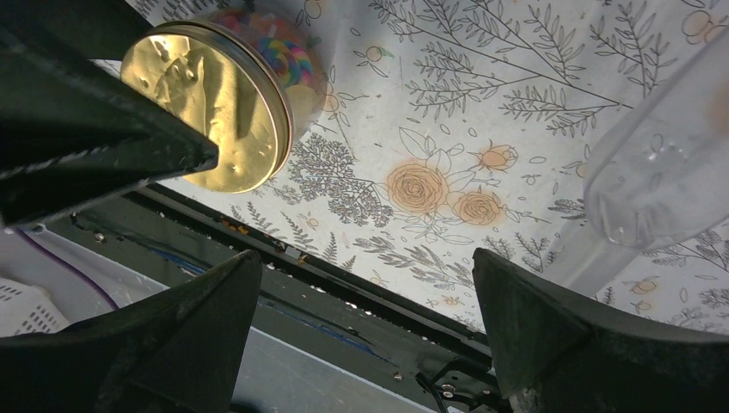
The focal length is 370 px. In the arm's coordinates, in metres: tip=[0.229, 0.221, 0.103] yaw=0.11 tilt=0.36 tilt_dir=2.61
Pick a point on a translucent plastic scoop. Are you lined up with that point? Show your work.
Translucent plastic scoop: pixel (657, 180)
Going straight down, the gripper lands at: (415, 142)
Error right in the image ≈ 0.131 m
Error up in the image ≈ -0.003 m
Image right, in the arm's axes = (cos(yaw), sin(yaw)) = (cos(0.11), sin(0.11)) = (0.994, 0.110)
Image up, in the arm's axes = (-sin(yaw), cos(yaw)) = (-0.110, 0.994)
Move = error right · image right + error up · image up = 0.131 · (0.994, 0.110) + (-0.003) · (-0.110, 0.994) = (0.131, 0.011) m
Goal = tip + move = (0.229, 0.221) + (0.131, 0.011) = (0.360, 0.232) m
Distance to move = √(0.131² + 0.011²) = 0.131 m
Lined up (within 0.02 m)? 0.131 ≥ 0.02, so no
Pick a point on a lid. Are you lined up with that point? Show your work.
Lid: pixel (188, 68)
Going straight down, the gripper lands at: (415, 142)
Error right in the image ≈ -0.090 m
Error up in the image ≈ 0.057 m
Image right, in the arm's axes = (cos(yaw), sin(yaw)) = (cos(0.11), sin(0.11)) = (0.994, 0.110)
Image up, in the arm's axes = (-sin(yaw), cos(yaw)) = (-0.110, 0.994)
Move = error right · image right + error up · image up = -0.090 · (0.994, 0.110) + 0.057 · (-0.110, 0.994) = (-0.096, 0.047) m
Goal = tip + move = (0.229, 0.221) + (-0.096, 0.047) = (0.133, 0.268) m
Distance to move = √((-0.096)² + 0.047²) = 0.107 m
Lined up (within 0.02 m)? 0.107 ≥ 0.02, so no
